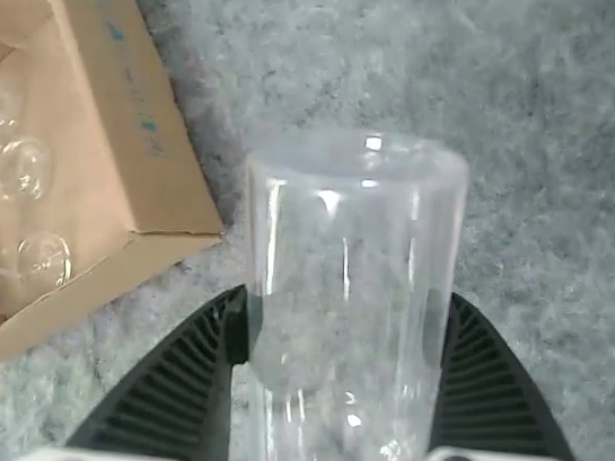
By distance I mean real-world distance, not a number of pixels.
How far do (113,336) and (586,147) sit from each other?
222mm

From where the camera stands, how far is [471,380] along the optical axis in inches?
3.82

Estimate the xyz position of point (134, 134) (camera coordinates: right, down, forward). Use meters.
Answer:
(-0.066, -0.037, 0.198)

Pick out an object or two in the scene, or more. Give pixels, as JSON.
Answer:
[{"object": "uncapped bottle", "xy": [352, 242]}]

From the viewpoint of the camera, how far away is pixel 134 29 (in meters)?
0.237

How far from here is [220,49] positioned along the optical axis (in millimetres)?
233

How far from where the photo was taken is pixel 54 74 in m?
0.276

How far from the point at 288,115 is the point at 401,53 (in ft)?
0.174

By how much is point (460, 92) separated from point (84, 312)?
0.642ft

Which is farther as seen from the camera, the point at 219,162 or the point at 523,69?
the point at 219,162

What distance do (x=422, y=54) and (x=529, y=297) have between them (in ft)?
0.321

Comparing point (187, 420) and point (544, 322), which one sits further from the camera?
point (544, 322)

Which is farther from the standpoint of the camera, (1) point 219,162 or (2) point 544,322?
(1) point 219,162

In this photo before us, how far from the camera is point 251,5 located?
22.7 cm

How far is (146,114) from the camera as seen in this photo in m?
0.211

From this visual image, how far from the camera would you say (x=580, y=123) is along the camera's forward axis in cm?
16.5

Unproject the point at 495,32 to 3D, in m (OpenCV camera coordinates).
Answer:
(0.068, -0.072, 0.181)

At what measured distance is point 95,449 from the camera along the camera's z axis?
8.0 centimetres
